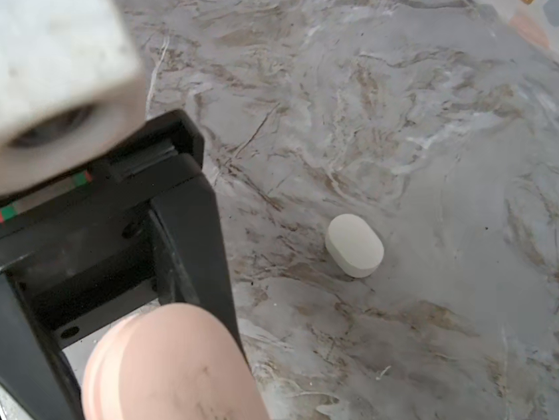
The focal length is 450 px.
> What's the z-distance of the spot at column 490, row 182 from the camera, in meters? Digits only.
0.531
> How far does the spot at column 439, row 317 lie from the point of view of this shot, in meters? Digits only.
0.445
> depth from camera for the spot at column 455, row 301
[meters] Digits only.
0.455
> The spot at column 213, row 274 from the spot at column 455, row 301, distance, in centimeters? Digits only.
37.8
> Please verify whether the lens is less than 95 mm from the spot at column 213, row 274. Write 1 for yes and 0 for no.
0
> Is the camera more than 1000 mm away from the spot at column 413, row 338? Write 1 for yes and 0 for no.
0
